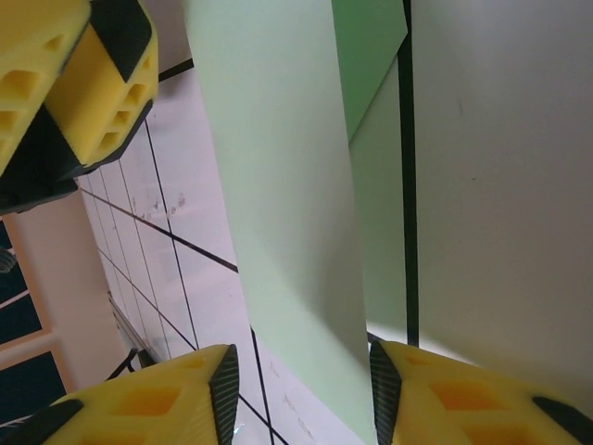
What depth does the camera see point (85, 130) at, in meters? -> 0.144 meters
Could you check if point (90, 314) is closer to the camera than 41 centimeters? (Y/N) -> N
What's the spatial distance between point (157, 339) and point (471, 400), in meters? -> 0.410 meters
